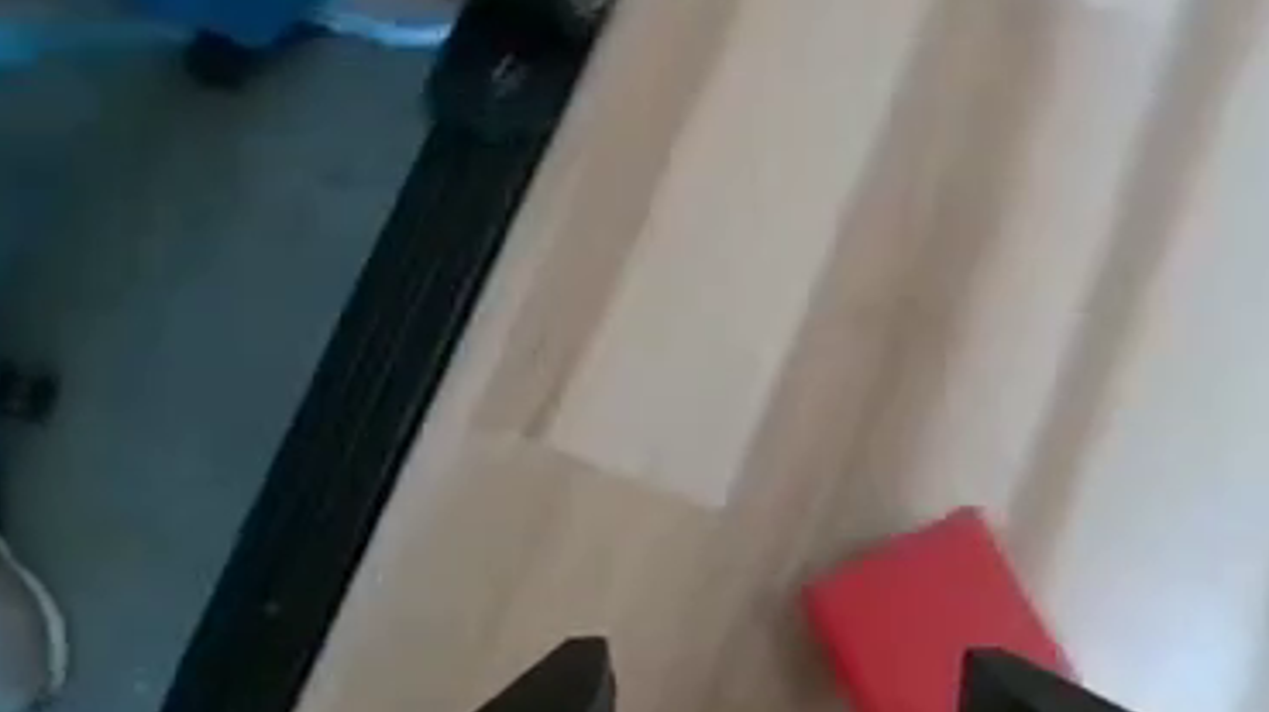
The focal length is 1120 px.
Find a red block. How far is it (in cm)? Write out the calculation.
Pixel: (919, 600)
Edges: (858, 711), (1034, 610)
Size in pixels = √((1034 − 858)² + (711 − 610)²) = 203 px
Actual size ≈ 3.0 cm
Distance = focal length × actual size / size in pixels = 1120 × 3.0 / 203 = 16.6 cm
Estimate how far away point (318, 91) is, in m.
1.175
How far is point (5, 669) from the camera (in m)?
1.053
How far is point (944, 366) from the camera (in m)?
0.189
